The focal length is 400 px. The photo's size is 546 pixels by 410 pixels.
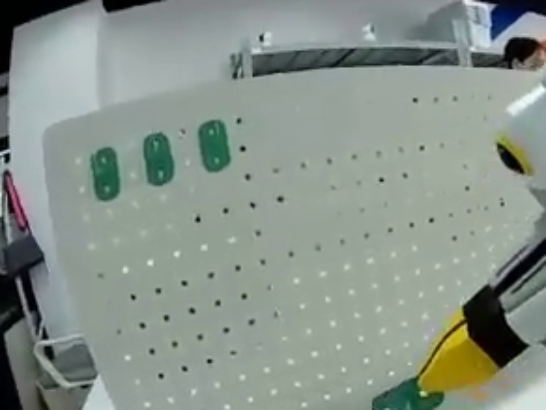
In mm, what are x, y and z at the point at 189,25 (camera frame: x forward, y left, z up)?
(2705, 709, 1307)

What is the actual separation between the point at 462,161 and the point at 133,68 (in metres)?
2.738

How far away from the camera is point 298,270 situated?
1.210 ft

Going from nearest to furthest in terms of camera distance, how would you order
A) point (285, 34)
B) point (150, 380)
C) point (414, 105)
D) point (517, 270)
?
point (517, 270), point (150, 380), point (414, 105), point (285, 34)

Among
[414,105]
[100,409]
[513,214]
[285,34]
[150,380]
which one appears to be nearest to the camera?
[150,380]

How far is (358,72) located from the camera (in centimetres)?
37.4

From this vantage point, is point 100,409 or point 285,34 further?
point 285,34

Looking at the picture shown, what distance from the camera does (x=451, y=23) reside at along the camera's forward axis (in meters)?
2.550

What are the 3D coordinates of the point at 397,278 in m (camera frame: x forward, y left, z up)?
(0.386, -0.127, -0.075)

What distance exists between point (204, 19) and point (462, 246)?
283.5cm

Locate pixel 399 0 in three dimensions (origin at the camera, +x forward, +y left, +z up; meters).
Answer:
(2.985, -0.935, 1.793)

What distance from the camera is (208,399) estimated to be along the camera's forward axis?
35.6 centimetres

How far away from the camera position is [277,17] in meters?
2.817

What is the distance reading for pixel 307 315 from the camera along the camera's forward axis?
1.218 feet

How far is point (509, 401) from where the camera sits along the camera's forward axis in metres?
0.327

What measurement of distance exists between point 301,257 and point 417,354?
0.175 meters

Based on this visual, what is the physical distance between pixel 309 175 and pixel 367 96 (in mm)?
98

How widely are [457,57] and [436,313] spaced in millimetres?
2690

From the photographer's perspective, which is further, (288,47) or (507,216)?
(288,47)

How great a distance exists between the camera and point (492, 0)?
3162mm

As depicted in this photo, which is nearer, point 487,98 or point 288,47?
point 487,98

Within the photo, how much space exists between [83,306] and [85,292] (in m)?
0.012

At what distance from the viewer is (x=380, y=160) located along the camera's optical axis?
38.0cm
